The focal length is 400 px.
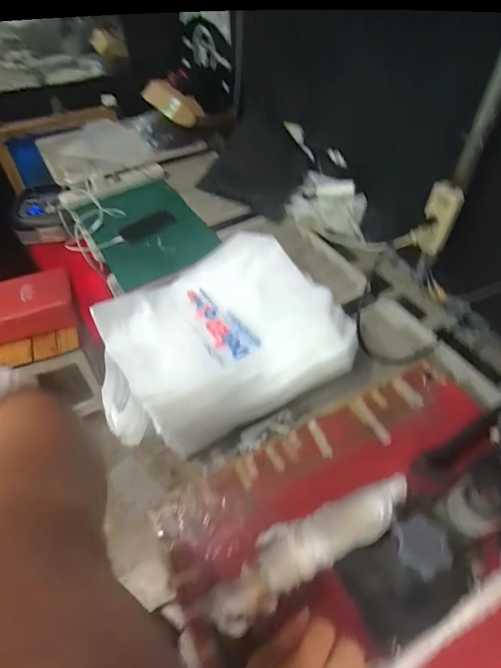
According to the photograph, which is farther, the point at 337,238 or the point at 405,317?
the point at 337,238

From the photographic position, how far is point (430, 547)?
367 mm

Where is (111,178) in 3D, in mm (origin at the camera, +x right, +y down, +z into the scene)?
(-451, -505, 1286)

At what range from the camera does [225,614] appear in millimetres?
377

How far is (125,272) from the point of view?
1.226 meters

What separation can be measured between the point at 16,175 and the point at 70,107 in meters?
0.348

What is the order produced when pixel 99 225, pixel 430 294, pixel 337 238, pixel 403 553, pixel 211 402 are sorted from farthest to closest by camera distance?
pixel 99 225 > pixel 337 238 > pixel 430 294 > pixel 211 402 > pixel 403 553

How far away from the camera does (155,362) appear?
0.757 metres

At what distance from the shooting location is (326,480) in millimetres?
500

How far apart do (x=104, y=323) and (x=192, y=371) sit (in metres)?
0.191

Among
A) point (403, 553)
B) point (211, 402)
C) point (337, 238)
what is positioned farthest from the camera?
point (337, 238)

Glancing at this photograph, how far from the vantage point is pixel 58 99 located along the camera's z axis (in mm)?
1512

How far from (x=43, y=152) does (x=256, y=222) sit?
0.988 metres

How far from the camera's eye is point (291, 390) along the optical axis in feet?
2.327

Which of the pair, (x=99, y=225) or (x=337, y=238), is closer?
(x=337, y=238)

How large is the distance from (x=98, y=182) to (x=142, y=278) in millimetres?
384

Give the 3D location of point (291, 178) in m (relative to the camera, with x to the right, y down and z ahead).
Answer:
(0.125, -0.480, 1.223)

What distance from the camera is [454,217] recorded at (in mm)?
819

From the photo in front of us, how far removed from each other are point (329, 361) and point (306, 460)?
22.3 centimetres

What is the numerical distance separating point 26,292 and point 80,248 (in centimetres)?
35.5

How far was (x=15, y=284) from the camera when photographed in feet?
4.286

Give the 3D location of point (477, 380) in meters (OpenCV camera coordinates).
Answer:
(0.448, 0.092, 0.779)

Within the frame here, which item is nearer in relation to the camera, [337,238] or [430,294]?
[430,294]
